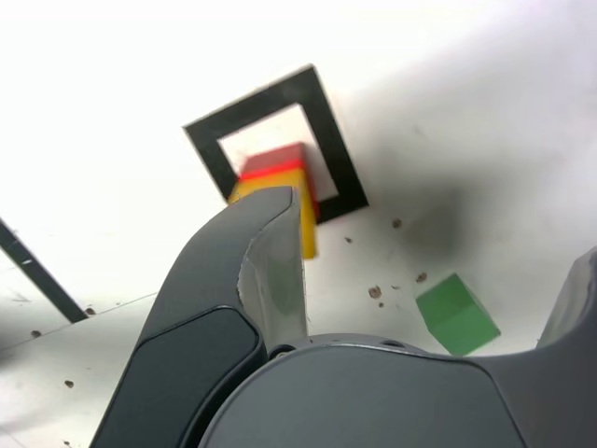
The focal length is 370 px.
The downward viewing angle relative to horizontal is 64°.
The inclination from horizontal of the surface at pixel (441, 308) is 89°.
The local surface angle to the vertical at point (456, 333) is 83°.
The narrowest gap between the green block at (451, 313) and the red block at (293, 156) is 0.13 meters.
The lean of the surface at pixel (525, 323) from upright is 90°.
